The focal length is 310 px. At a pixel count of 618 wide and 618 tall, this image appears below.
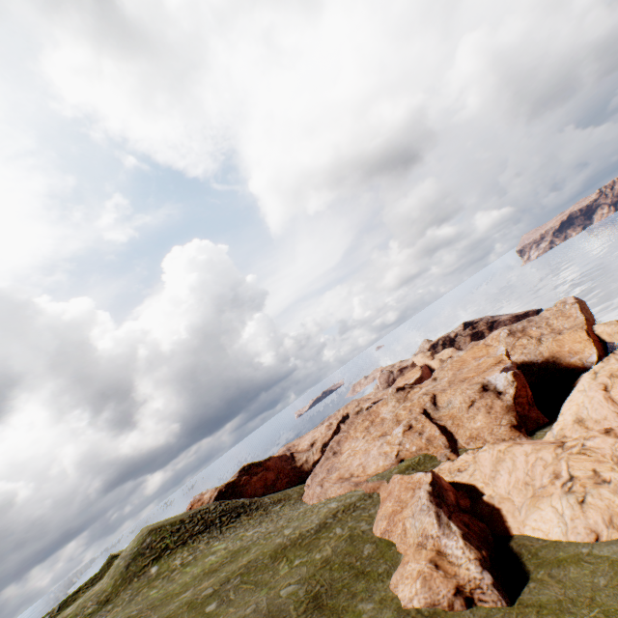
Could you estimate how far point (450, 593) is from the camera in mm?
13562

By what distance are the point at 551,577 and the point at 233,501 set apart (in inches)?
1745

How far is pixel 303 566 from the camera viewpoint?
70.4 ft

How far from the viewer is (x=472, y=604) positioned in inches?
512

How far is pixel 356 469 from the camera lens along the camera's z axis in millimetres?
41219

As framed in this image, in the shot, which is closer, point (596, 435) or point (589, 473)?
point (589, 473)

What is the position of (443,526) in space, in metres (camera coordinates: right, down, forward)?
(7.40, 11.97, 16.98)

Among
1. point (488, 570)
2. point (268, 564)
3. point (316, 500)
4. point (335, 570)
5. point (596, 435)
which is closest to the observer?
point (488, 570)

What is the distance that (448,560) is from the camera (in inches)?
597

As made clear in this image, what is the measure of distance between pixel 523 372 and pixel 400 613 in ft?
177

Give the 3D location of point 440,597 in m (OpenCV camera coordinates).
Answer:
(5.85, 12.79, 13.71)

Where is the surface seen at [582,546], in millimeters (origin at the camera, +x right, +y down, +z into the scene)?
(12279, 10633, 13859)

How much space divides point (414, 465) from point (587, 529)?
20.0 metres

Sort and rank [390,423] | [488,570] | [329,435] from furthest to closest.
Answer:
[329,435] > [390,423] > [488,570]

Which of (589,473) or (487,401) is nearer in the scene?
(589,473)

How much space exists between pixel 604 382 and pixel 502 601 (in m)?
16.8

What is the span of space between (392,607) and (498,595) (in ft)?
15.5

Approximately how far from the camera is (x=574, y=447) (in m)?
17.7

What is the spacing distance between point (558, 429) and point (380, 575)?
1695 centimetres

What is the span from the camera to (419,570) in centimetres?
1539

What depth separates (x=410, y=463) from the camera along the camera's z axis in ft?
111

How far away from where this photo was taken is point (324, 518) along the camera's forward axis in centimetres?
2880

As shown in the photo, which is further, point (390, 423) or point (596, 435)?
point (390, 423)
